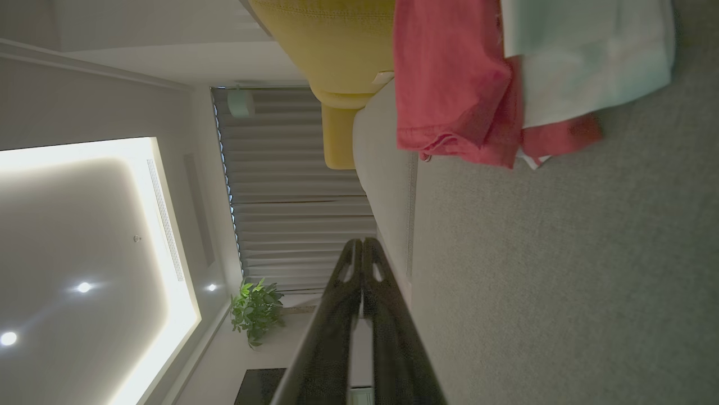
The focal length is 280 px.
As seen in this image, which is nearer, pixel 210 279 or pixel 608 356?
pixel 608 356

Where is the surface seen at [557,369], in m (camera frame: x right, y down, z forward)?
(0.109, 0.080, 0.149)

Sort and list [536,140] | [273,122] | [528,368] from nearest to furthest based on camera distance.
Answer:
[536,140] → [528,368] → [273,122]

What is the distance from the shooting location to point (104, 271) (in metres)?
2.12

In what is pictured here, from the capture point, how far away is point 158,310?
271.0 cm

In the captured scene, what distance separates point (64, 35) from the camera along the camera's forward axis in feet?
4.99

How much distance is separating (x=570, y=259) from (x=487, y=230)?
0.236 ft

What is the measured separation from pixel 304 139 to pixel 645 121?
12.722 ft

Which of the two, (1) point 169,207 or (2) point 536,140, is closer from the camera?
(2) point 536,140

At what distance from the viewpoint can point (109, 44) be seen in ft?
5.12

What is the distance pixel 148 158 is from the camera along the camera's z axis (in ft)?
8.62

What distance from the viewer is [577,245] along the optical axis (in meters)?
0.13

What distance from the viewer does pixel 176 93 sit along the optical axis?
125.25 inches

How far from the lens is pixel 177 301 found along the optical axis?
118.10 inches

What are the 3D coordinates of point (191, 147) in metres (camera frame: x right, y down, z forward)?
(-2.156, -0.984, 3.492)

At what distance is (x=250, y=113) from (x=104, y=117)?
4.392 feet

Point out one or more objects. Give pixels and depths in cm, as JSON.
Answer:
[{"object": "pale mint cloth", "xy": [585, 57], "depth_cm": 10.9}]

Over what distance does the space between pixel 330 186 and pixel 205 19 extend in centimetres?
251.5
